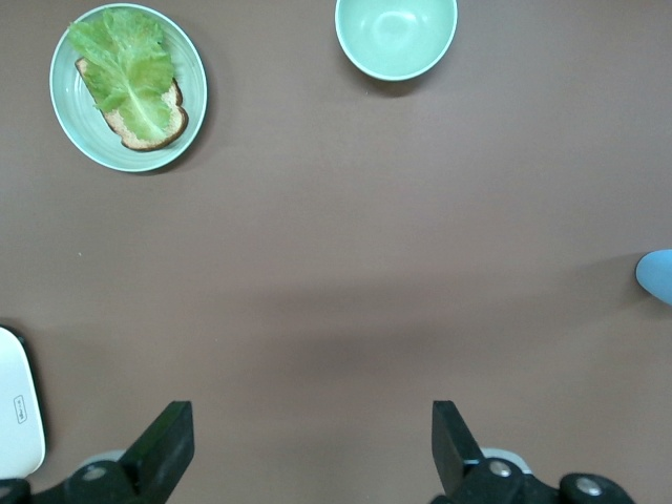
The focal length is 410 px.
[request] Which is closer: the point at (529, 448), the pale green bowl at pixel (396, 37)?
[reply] Going with the pale green bowl at pixel (396, 37).
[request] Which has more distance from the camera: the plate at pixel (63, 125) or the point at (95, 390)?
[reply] That would be the point at (95, 390).
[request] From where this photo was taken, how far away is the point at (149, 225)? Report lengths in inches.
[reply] That's 21.7 inches.
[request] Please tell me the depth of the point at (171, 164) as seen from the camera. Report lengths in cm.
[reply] It's about 53.7 centimeters away.
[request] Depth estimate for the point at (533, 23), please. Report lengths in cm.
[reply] It's about 48.9 centimeters away.
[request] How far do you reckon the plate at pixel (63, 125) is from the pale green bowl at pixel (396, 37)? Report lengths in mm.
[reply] Around 430 millimeters, point to point.
